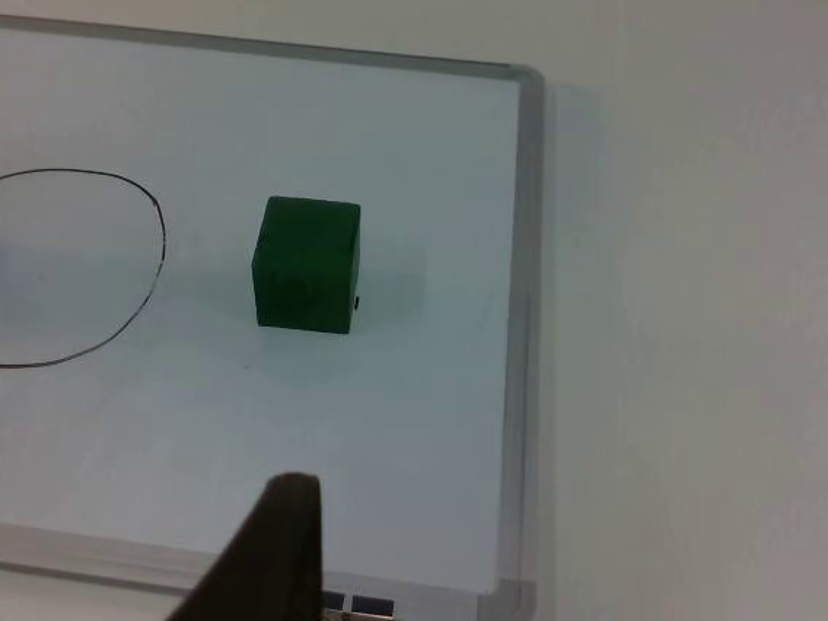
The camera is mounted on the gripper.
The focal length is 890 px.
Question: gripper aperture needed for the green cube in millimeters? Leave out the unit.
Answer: 51

